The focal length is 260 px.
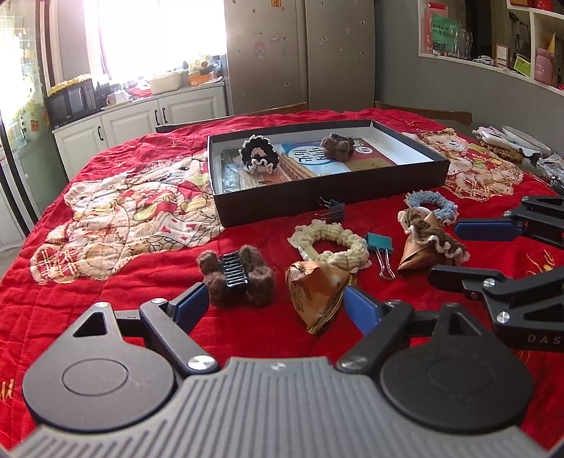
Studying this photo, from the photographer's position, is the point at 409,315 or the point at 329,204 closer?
the point at 409,315

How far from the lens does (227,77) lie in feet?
4.172

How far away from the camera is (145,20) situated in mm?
1433

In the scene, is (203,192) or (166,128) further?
(166,128)

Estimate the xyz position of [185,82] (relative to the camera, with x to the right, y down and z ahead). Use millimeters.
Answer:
(-695, -1049, 1654)

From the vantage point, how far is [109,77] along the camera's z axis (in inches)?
63.34

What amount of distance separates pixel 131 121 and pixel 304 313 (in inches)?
72.75

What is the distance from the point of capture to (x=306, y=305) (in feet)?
0.557

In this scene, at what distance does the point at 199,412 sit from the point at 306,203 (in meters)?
0.248

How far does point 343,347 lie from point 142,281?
17.7cm

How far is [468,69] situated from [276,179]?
1178 millimetres

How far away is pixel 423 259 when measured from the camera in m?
0.183

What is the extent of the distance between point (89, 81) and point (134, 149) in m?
1.455

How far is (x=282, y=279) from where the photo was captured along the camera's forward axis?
209 mm

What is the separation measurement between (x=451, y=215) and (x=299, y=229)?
0.174m

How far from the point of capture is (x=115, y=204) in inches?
13.00

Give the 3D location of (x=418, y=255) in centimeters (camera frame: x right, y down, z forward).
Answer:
(11.0, 2.5, 18.4)

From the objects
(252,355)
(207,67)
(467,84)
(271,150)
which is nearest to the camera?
(252,355)

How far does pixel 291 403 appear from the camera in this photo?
4.6 centimetres

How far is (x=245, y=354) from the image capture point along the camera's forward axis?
156 millimetres

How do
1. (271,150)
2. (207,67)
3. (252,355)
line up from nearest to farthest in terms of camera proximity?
(252,355) < (271,150) < (207,67)

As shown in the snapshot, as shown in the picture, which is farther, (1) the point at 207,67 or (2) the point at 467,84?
(1) the point at 207,67

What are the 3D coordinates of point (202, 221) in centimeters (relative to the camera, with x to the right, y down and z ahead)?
(-8.6, -0.3, 28.4)
